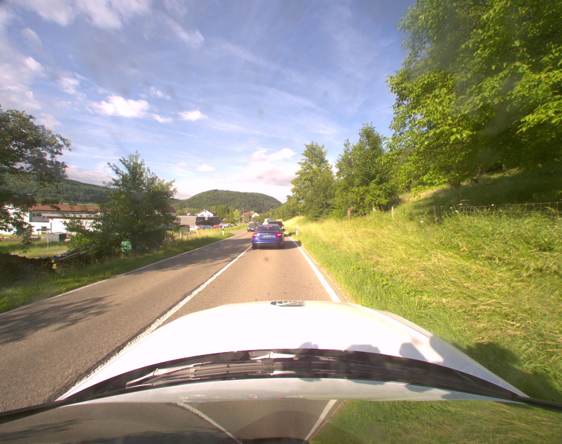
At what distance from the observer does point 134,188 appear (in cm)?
1093

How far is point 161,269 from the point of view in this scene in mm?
6948

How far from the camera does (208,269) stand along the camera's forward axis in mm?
6851

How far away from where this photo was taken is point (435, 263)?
4.48 m

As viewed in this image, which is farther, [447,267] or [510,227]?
[510,227]

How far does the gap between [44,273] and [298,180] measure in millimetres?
33112

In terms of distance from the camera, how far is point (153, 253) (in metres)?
9.90

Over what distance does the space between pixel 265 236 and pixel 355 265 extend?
5.86m

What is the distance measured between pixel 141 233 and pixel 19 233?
5.21 meters

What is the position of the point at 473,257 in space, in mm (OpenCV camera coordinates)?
(4633, 877, 5166)

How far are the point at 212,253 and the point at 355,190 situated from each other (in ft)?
37.7

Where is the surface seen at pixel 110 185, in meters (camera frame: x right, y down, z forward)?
(-9.12, -1.80, 10.98)

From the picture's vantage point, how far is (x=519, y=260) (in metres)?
3.87

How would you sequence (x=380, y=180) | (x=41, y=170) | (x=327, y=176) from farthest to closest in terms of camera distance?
(x=327, y=176) > (x=380, y=180) > (x=41, y=170)

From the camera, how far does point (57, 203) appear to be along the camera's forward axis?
6.87m

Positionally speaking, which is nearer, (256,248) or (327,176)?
(256,248)

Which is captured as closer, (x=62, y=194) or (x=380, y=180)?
(x=62, y=194)

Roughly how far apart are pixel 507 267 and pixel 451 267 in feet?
2.97

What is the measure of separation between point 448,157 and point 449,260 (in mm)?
3363

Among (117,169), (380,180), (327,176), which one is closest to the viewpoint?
(117,169)

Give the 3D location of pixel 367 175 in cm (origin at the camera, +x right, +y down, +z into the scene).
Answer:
(662, -361, 1694)

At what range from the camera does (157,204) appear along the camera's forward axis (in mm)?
12177

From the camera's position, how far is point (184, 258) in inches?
355
